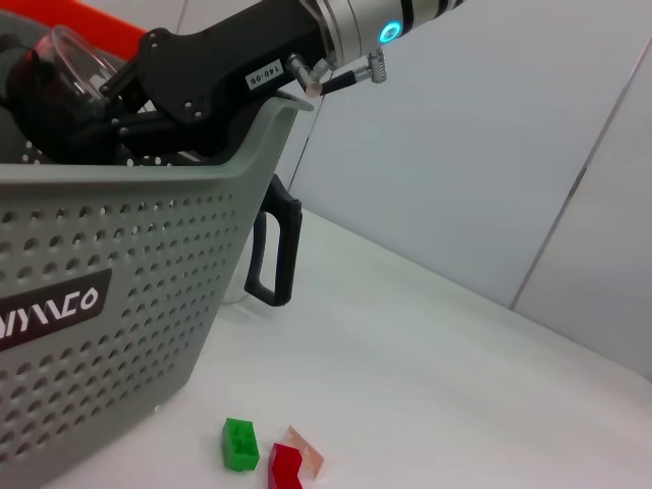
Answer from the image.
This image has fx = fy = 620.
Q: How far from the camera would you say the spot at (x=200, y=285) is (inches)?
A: It's about 13.0 in away.
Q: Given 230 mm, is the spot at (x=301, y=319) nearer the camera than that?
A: no
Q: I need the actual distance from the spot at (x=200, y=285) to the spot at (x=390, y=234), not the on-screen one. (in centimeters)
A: Looks like 65.1 cm.
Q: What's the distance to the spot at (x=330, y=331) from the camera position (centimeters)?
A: Its depth is about 57.4 cm.
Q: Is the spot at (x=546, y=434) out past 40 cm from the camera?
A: yes
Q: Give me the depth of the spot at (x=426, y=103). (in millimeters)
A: Somewhere near 916 mm.
